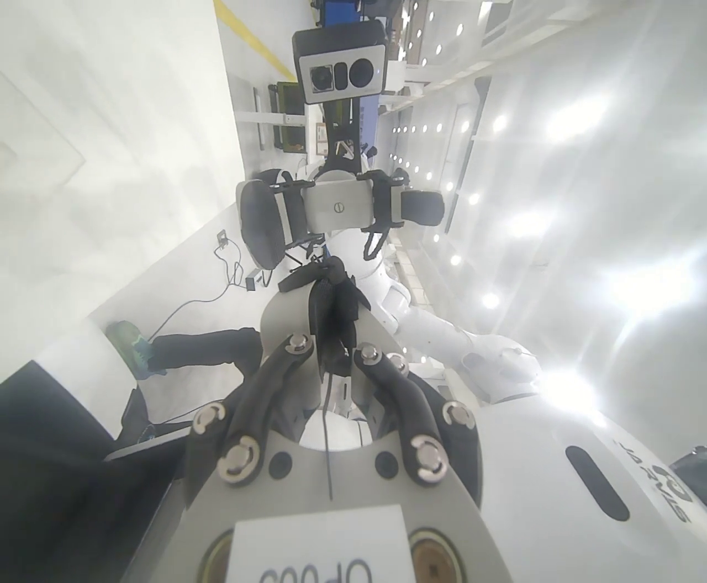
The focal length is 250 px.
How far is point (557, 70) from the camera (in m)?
3.892
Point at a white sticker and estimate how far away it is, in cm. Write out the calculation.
Pixel: (362, 545)
Endpoints: (232, 544), (408, 544)
Size in the image = 408 − 232 = 176 px
Real size ≈ 3.3 cm
Distance = focal length × real size ÷ size in the image = 250 × 3.3 ÷ 176 = 4.7 cm
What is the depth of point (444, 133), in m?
5.868
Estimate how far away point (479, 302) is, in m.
5.281
